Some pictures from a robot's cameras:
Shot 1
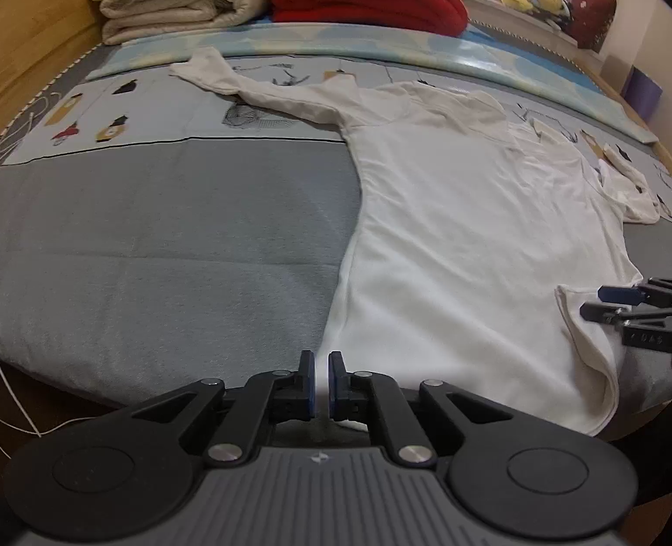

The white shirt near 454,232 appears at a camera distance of 14 inches.
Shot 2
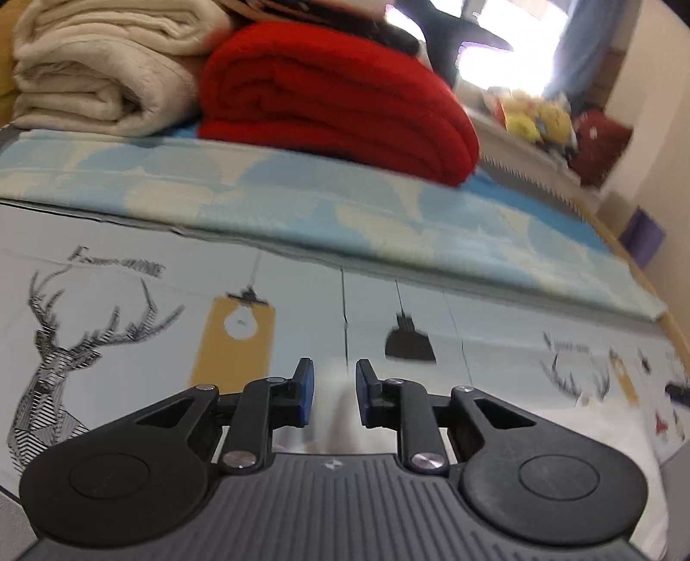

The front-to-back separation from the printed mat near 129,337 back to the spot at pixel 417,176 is 15 inches.
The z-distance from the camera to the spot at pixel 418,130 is 21 inches.
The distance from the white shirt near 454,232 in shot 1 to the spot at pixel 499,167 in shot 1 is 7 inches.
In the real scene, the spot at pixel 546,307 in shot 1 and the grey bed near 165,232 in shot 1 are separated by 17 inches, point to point.
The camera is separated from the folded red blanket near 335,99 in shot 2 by 19 inches.
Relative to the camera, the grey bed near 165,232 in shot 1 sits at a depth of 13 inches.
